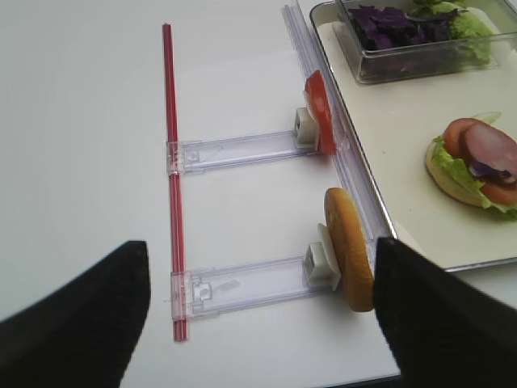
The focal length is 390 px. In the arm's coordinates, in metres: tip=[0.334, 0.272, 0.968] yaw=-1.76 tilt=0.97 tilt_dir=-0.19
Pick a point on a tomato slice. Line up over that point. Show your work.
Tomato slice: at (318, 109)
Going straight down, the gripper lands at: (258, 372)
Gap right in the image ~ 0.057 m
Gap up in the image ~ 0.207 m
Image right, in the arm's axes = (cos(yaw), sin(yaw)) = (cos(-1.76), sin(-1.76)) = (-0.188, -0.982)
Image up, in the arm's axes = (-sin(yaw), cos(yaw)) = (0.982, -0.188)
Move = gap right * image right + gap up * image up = 0.057 * (-0.188, -0.982) + 0.207 * (0.982, -0.188) = (0.193, -0.095) m
New position = tip + move = (0.334, 0.272) + (0.193, -0.095) = (0.527, 0.177) m
Length of the move = sqrt(0.193**2 + (-0.095)**2) = 0.215 m
Lined up already (within 0.02 m)? 0.215 >= 0.02, so no
